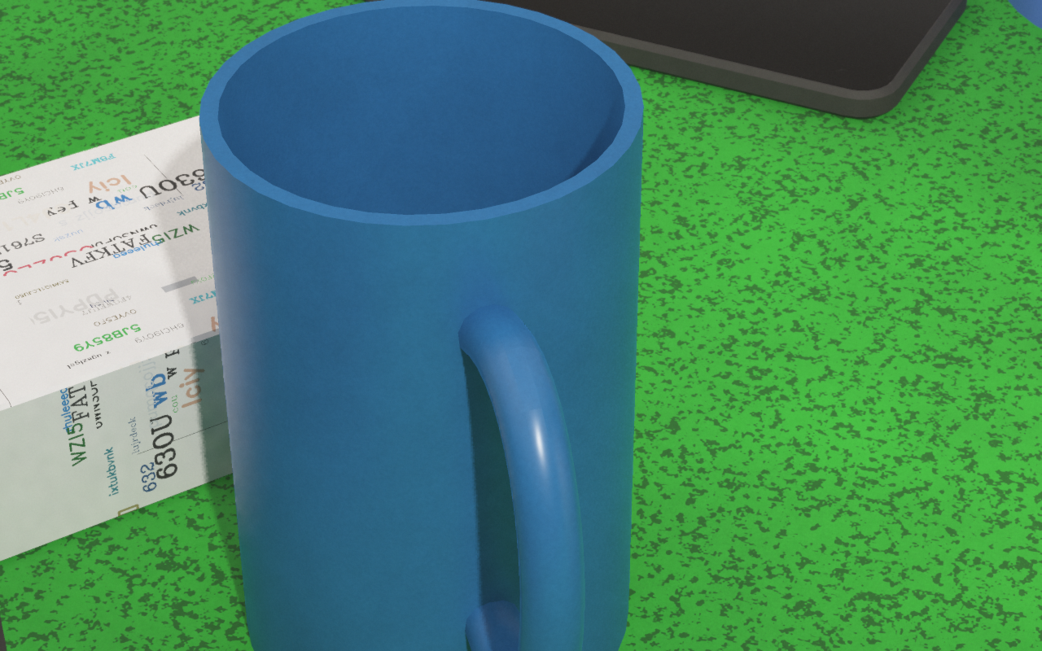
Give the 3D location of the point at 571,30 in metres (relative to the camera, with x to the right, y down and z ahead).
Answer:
(0.009, -0.050, 0.414)

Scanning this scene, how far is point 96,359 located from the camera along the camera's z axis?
1.514ft

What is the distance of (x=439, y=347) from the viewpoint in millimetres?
379

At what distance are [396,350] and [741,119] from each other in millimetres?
242

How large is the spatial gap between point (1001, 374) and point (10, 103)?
10.16 inches

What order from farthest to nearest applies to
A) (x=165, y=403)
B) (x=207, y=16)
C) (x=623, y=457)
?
(x=207, y=16)
(x=165, y=403)
(x=623, y=457)

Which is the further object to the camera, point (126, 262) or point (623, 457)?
point (126, 262)

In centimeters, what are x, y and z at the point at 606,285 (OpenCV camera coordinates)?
(1.4, -0.7, 39.1)

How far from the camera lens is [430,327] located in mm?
376

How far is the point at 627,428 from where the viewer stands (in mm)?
420

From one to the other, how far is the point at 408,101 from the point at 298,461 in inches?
2.84

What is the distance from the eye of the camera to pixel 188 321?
0.471 metres

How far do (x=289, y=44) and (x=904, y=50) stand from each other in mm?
243

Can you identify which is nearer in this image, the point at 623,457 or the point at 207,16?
the point at 623,457

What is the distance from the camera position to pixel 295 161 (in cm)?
42.8

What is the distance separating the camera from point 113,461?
1.545 feet

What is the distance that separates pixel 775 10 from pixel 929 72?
0.043 metres

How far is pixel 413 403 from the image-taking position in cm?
38.5

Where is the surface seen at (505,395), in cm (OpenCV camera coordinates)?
(-0.2, 1.0, 36.1)

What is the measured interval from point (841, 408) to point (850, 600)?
60 mm

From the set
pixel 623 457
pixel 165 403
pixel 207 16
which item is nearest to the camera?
pixel 623 457

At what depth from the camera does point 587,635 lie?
432 millimetres
